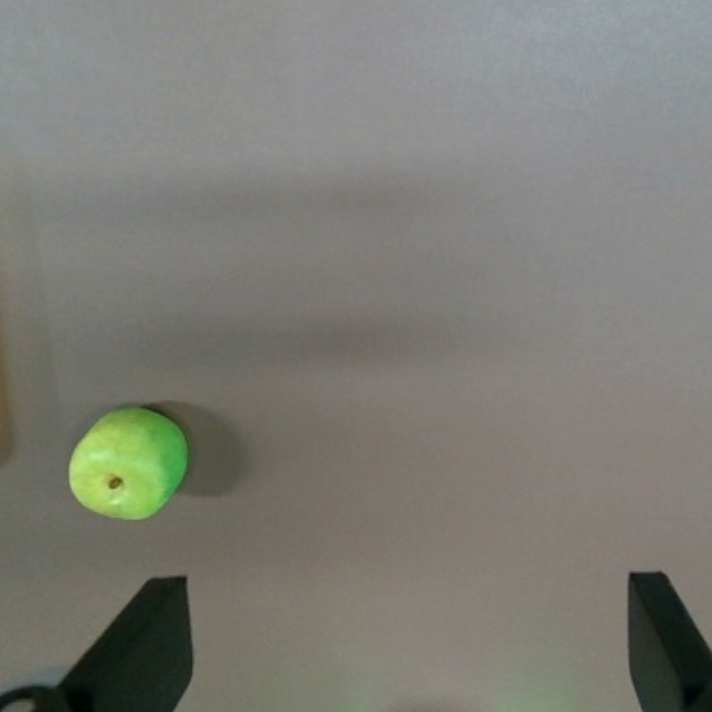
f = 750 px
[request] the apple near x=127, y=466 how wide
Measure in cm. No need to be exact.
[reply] 7 cm.
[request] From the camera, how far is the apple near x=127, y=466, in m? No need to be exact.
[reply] 0.53 m.
